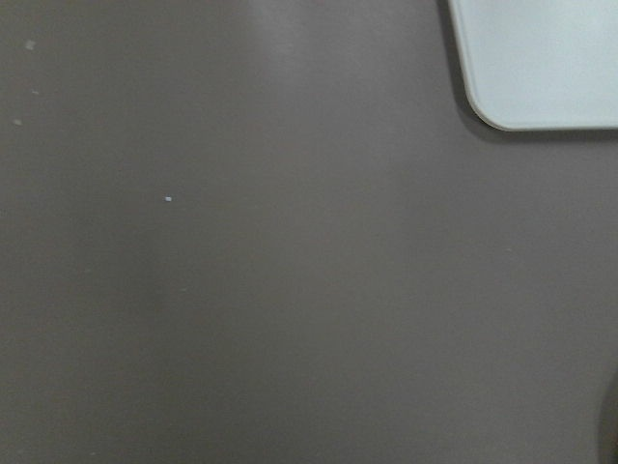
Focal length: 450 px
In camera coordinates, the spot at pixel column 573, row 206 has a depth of 375mm.
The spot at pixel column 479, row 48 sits 381mm from the camera.
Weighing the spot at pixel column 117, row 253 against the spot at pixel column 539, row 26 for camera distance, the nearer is the spot at pixel column 117, row 253.
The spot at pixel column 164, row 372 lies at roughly 297mm from the camera.
